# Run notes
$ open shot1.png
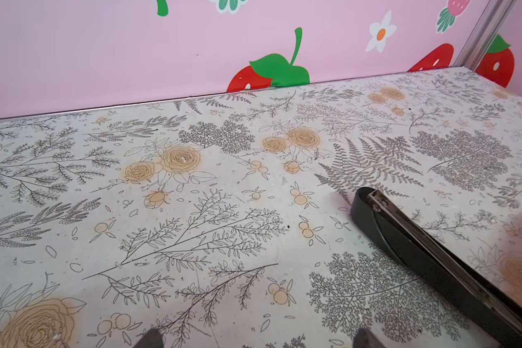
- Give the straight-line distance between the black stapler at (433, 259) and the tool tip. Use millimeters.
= 169
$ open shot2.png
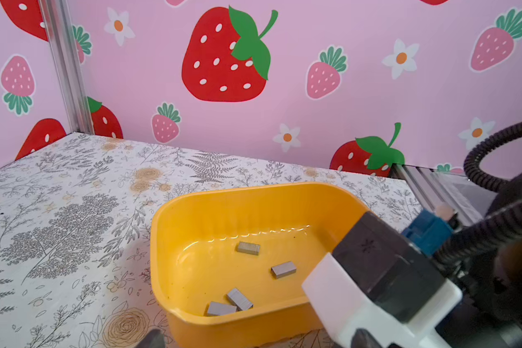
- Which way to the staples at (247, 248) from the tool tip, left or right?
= left
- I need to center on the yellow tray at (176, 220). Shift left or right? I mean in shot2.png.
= left
